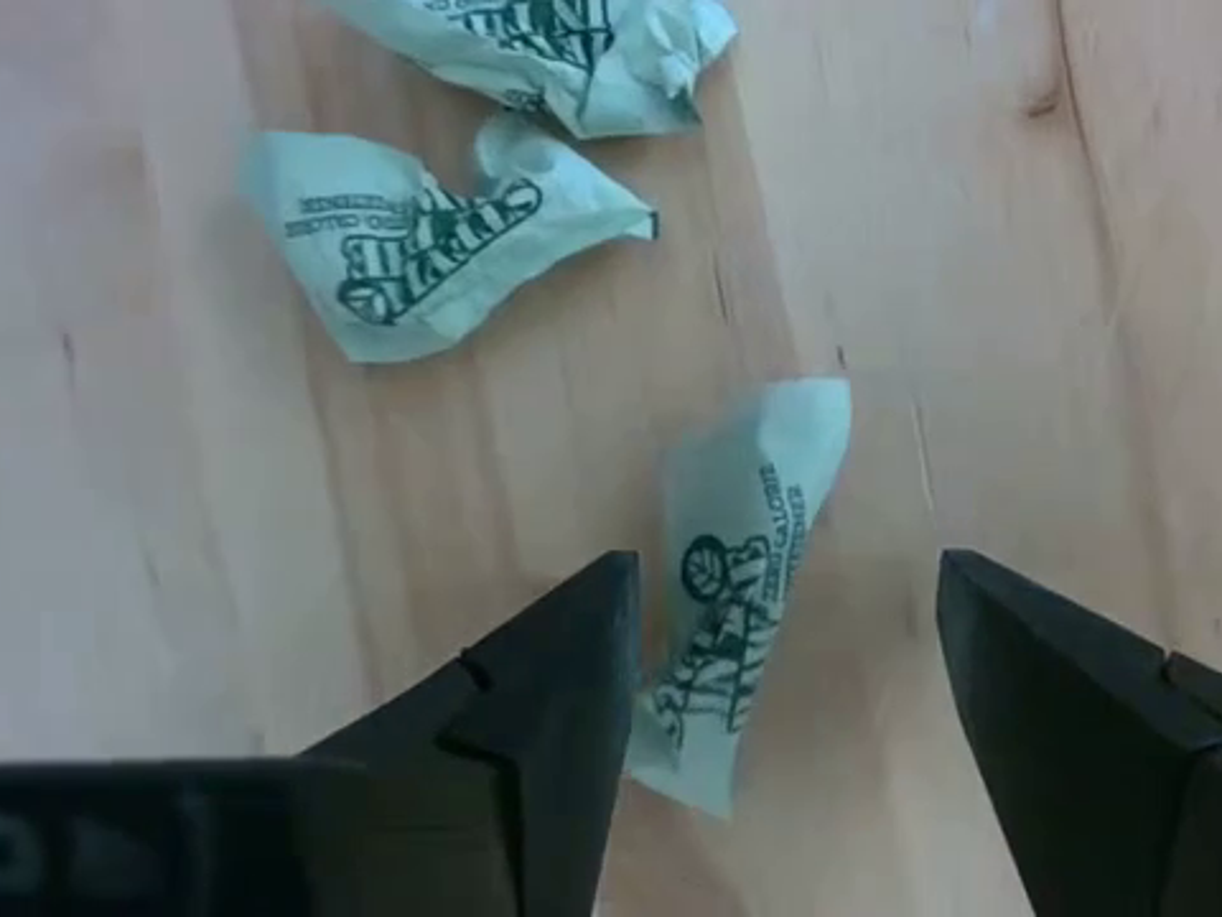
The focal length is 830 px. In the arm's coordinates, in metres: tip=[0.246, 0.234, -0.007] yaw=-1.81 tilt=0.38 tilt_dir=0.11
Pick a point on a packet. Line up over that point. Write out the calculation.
Packet: pixel (752, 469)
Where the gripper would land: (809, 589)
Offset right in the picture ~ -0.007 m
Offset up in the picture ~ 0.017 m
Picture right, in the arm's axes = (cos(yaw), sin(yaw)) = (cos(-1.81), sin(-1.81)) = (-0.237, -0.972)
Picture up, in the arm's axes = (-sin(yaw), cos(yaw)) = (0.972, -0.237)
Move = offset right * picture right + offset up * picture up = -0.007 * (-0.237, -0.972) + 0.017 * (0.972, -0.237) = (0.018, 0.003) m
Goal = tip + move = (0.246, 0.234) + (0.018, 0.003) = (0.264, 0.237) m
Length of the move = sqrt(0.018**2 + 0.003**2) = 0.018 m
Already lined up (within 0.02 m)? 0.018 < 0.02, so yes
